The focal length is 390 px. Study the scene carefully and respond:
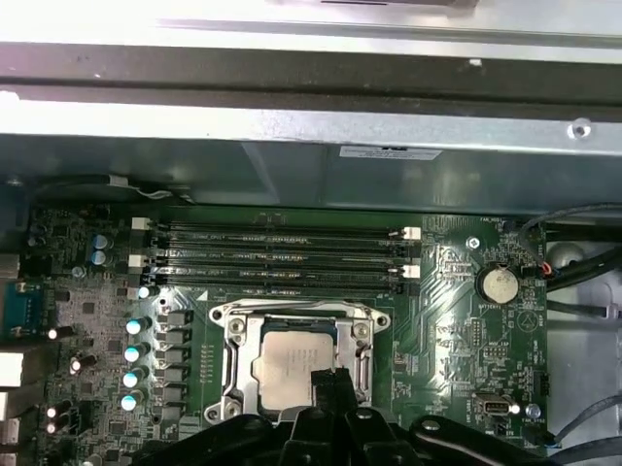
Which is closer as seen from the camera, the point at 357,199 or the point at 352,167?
the point at 352,167

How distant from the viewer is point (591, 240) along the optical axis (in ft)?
0.79

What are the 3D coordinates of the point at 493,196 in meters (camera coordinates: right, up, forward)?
(0.086, 0.019, 0.179)

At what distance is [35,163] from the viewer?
14.8 cm

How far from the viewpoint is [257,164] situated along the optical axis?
13.9 centimetres

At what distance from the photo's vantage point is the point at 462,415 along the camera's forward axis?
0.22 meters

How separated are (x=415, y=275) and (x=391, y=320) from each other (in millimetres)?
33

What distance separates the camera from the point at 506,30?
0.25m

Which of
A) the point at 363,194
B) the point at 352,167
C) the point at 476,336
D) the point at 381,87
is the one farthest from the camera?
the point at 476,336

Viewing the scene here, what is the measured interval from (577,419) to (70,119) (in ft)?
0.75

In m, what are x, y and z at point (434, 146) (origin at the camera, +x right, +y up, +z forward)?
(0.025, 0.018, 0.076)

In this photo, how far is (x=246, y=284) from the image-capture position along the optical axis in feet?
0.72

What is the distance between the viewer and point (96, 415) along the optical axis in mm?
216

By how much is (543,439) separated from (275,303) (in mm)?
160

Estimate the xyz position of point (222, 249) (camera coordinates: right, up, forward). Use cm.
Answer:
(-5.0, -0.7, 22.2)

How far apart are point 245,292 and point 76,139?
0.499 ft

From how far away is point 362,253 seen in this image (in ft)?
0.72

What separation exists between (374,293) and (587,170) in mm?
120

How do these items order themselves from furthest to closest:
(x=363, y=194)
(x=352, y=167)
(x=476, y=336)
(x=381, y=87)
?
(x=476, y=336) → (x=363, y=194) → (x=352, y=167) → (x=381, y=87)

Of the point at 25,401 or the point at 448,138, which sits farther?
the point at 25,401

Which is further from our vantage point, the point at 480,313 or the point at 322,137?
the point at 480,313

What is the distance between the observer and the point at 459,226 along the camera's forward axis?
0.23 m
